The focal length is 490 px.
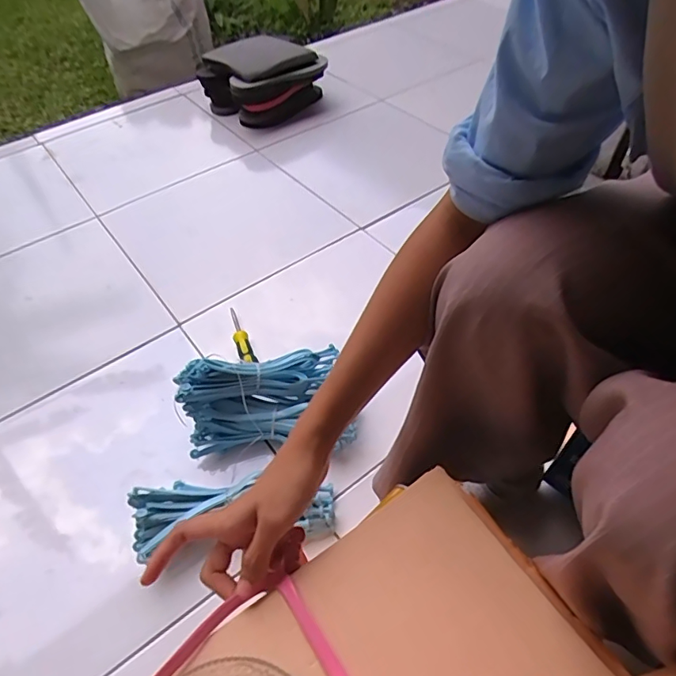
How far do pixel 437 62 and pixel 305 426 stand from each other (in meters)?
1.40

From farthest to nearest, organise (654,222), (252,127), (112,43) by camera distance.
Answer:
(112,43), (252,127), (654,222)

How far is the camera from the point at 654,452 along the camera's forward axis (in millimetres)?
214

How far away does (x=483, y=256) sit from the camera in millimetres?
299

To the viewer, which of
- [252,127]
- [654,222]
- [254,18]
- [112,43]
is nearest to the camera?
[654,222]

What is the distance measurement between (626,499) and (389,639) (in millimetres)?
179

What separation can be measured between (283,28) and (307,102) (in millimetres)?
891

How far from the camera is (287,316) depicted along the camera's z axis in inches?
33.35

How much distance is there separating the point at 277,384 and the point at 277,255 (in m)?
0.81

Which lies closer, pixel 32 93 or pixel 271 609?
pixel 271 609

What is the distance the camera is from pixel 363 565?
1.109 ft

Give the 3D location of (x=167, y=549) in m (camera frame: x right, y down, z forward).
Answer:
(-0.120, 0.148, 0.341)

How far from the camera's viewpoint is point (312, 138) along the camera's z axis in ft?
3.93

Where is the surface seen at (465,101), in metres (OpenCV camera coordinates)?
(0.384, -0.710, 1.463)

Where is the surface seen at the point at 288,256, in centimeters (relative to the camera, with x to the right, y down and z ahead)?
(-14.4, -23.6, 141.4)

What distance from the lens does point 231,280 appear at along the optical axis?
52.50 inches

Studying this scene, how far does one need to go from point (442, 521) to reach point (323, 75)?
1129 mm

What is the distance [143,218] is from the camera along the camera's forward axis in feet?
3.43

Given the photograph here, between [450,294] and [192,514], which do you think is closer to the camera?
[450,294]

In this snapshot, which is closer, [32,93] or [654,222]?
[654,222]

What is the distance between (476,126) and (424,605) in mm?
314

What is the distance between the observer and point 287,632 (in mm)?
318

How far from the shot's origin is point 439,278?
34.0cm
